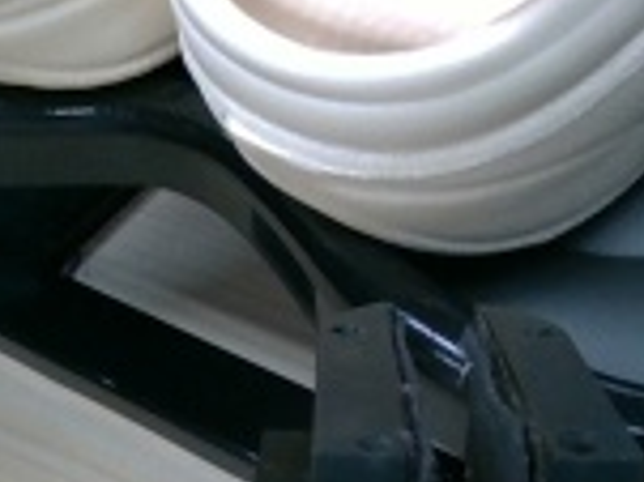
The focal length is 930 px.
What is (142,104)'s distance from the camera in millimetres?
191

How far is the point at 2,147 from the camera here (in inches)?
7.96

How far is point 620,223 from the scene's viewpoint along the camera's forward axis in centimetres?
16.2

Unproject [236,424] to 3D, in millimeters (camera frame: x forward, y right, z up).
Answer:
(258, -24, -52)

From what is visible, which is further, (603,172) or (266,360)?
(266,360)

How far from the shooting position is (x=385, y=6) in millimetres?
143

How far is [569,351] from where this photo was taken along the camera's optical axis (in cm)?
9.5

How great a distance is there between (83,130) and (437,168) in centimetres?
9.1

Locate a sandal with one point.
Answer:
(411, 49)

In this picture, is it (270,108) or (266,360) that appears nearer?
(270,108)

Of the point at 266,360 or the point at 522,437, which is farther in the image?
the point at 266,360

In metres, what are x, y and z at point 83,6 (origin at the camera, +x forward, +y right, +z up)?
(0.175, -0.043, 0.043)

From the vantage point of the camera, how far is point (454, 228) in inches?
5.79

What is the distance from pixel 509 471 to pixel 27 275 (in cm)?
25.1

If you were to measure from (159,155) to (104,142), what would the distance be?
0.041 ft

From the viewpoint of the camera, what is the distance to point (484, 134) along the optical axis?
131mm

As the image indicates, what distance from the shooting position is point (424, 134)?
131mm

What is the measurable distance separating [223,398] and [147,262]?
0.251 ft
